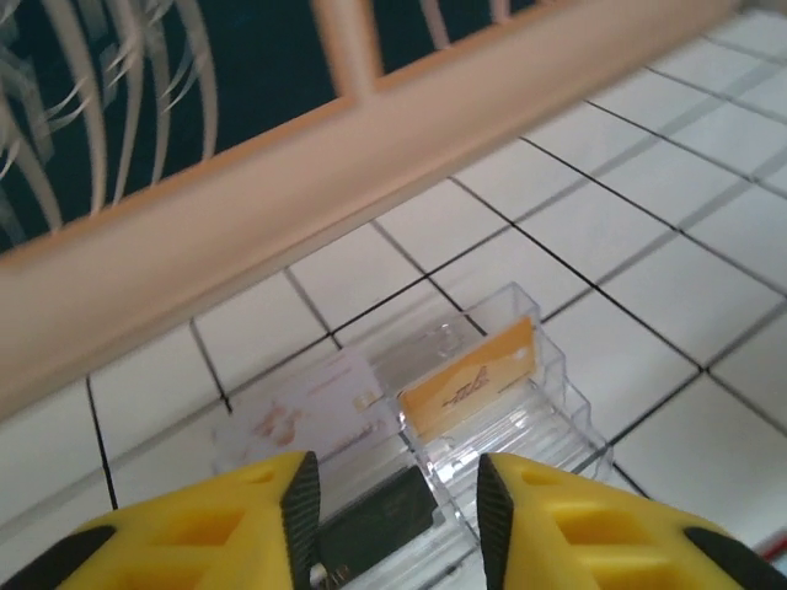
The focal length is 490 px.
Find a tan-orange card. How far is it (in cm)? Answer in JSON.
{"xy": [471, 379], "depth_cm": 27.8}
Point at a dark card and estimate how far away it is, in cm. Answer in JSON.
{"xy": [375, 523], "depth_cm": 25.8}
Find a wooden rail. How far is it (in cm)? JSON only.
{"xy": [369, 160], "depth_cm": 49.5}
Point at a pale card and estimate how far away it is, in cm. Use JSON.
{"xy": [317, 408], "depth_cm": 25.6}
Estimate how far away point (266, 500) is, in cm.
7.1
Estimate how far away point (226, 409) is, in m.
0.38
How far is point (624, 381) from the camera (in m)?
0.34
